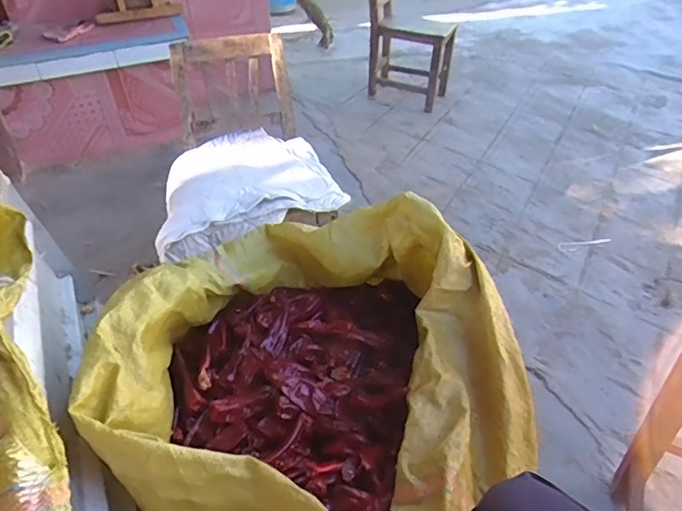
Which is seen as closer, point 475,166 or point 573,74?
point 475,166

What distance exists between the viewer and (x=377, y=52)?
2078 mm

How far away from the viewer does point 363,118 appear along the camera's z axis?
2.14 meters

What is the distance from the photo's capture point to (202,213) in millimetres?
1120

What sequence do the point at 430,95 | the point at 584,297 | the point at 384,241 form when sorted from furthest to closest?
the point at 430,95 > the point at 584,297 > the point at 384,241

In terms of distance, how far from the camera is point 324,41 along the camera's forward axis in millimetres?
2623

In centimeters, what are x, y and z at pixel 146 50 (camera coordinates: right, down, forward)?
(-63.2, -66.6, 177.5)

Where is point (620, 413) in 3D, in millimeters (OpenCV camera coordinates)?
(575, 324, 1123)

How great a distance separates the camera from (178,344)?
907 millimetres

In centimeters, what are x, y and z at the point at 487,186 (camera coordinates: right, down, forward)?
(48.5, -22.8, 180.2)

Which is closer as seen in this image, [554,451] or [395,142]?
[554,451]

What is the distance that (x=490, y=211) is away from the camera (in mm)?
1712

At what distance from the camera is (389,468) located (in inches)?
28.89

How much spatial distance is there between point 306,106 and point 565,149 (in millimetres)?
1010

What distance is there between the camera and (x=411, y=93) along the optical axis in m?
2.24

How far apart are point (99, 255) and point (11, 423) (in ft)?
4.13

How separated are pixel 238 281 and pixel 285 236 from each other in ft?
0.40

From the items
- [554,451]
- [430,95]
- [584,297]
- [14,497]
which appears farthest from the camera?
[430,95]

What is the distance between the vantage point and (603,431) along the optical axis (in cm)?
109.5

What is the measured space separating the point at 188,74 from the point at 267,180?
31.2cm

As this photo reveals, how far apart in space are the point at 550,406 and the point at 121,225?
128.9 cm

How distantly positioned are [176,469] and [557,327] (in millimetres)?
1048

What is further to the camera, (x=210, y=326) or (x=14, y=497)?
(x=210, y=326)
